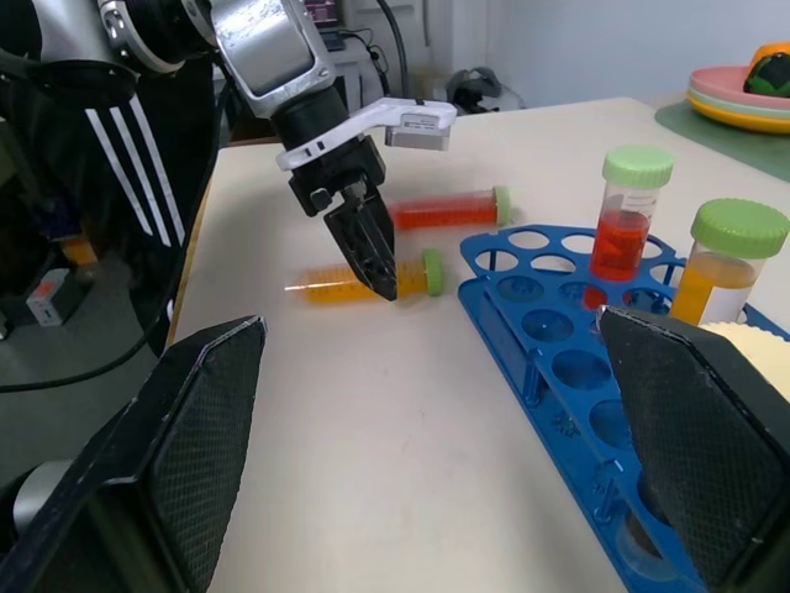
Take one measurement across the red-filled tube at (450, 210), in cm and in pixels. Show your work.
True size ≈ 2.6 cm
Endpoints: (448, 197), (453, 226)
Size in the image = sqrt((453 - 448)^2 + (226 - 197)^2) = 29 px
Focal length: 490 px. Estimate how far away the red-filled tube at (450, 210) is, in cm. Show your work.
Depth = focal length * true size / size in the image = 490 * 2.6 / 29 = 43.9 cm
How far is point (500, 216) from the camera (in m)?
0.417
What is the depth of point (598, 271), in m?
0.300
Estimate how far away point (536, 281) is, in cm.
30.1
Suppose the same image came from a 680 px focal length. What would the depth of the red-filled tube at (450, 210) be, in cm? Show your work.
Depth = focal length * true size / size in the image = 680 * 2.6 / 29 = 61.0 cm
